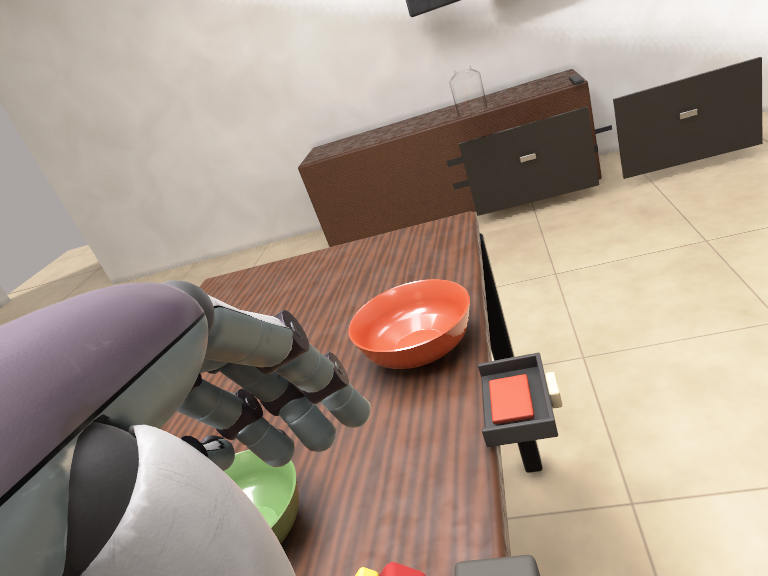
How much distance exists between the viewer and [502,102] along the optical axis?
303.6 cm

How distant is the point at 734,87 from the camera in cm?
259.4

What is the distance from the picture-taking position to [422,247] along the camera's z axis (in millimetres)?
1159

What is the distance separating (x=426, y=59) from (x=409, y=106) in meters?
0.285

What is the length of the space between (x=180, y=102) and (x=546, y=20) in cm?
226.5

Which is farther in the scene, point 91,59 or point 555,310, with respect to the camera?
point 91,59

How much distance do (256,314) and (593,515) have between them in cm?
145.0

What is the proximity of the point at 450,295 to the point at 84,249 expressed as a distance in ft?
18.852

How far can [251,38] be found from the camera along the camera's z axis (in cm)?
331.7

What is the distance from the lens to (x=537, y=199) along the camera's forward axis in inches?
116.54

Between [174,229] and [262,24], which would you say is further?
[174,229]

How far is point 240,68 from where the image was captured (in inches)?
134.25

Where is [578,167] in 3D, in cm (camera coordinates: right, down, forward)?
(99.4, -61.6, 285.4)

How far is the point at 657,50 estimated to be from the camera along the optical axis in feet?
10.230

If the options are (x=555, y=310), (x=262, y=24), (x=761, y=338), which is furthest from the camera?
(x=262, y=24)

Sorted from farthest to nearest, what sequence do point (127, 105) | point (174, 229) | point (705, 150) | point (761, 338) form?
point (174, 229)
point (127, 105)
point (705, 150)
point (761, 338)

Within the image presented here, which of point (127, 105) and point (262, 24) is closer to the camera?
point (262, 24)

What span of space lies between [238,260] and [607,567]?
312.9 centimetres

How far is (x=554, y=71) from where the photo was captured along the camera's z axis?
10.592 feet

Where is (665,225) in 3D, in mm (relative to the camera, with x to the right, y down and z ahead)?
(1245, -276, 2471)

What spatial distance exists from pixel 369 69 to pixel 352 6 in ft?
1.143

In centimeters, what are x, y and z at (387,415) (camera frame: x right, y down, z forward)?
(0.5, 16.8, 73.4)

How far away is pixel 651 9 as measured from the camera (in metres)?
3.024
